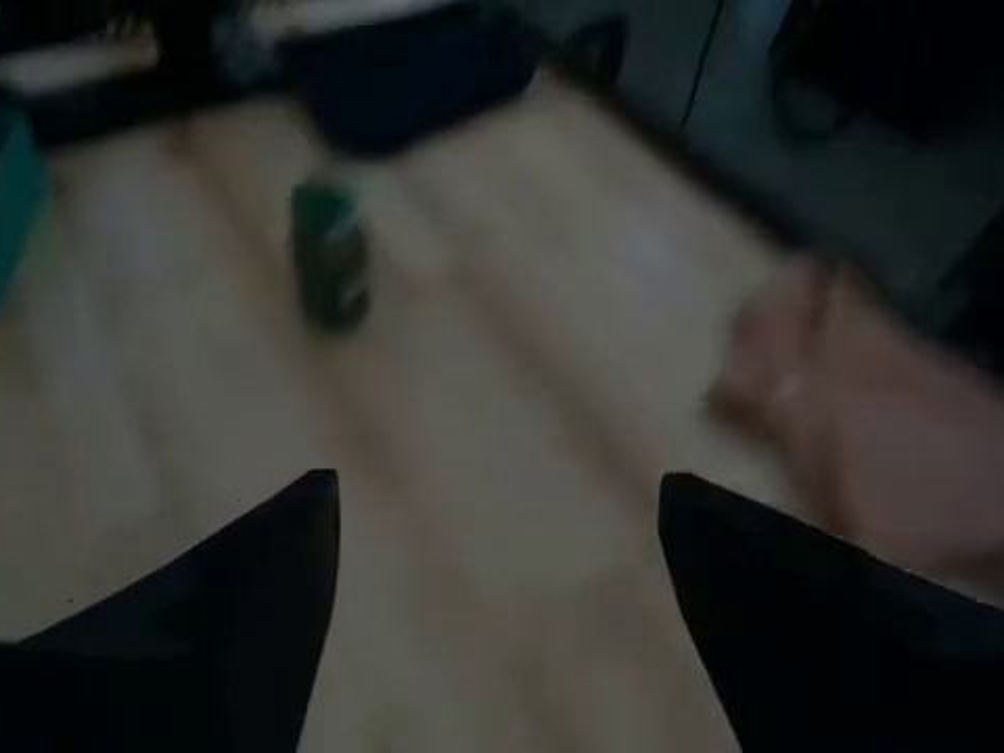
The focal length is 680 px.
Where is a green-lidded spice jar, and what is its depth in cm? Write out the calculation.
Pixel: (329, 249)
Edges: (294, 257), (366, 245)
Size in pixels = sqrt((366 - 294)^2 + (257 - 245)^2) = 73 px
True size ≈ 4.9 cm
Distance from the camera = focal length * true size / size in pixels = 680 * 4.9 / 73 = 45.6 cm
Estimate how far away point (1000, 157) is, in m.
2.23
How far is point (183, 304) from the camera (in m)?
0.52
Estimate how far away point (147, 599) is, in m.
0.07
